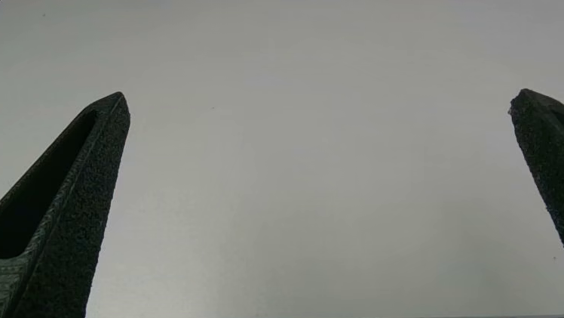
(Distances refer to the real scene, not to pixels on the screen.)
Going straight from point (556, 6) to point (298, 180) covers 28.6 centimeters.
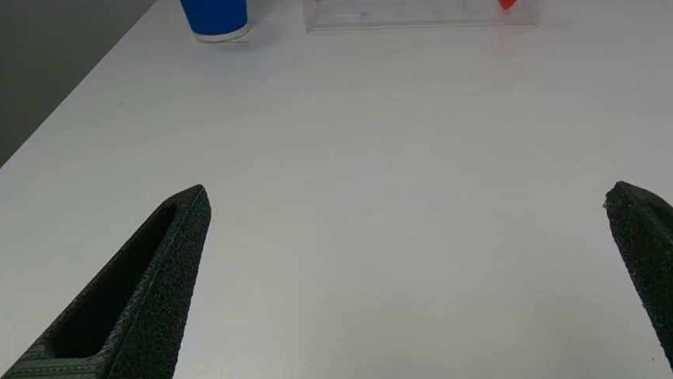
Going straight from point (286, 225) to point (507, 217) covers 13.3 centimeters.
